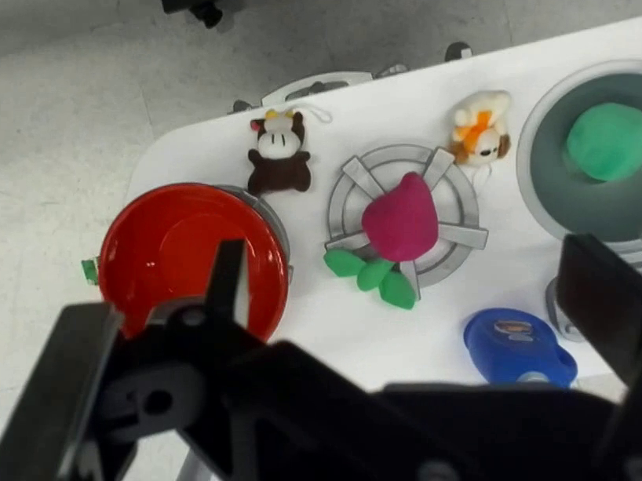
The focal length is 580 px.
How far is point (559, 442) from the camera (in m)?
0.084
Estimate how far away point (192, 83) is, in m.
1.001
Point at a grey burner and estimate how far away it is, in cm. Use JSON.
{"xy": [464, 235], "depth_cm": 50.1}
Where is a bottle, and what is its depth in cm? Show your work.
Pixel: (509, 344)
Edge pixels: (465, 344), (563, 349)
Apparent size = sqrt((563 - 465)**2 + (349 - 344)**2) = 98 px
Actual size ~ 7.8 cm
Depth = focal length * actual size / apparent size = 580 * 7.8 / 98 = 46.2 cm
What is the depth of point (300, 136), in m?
0.507
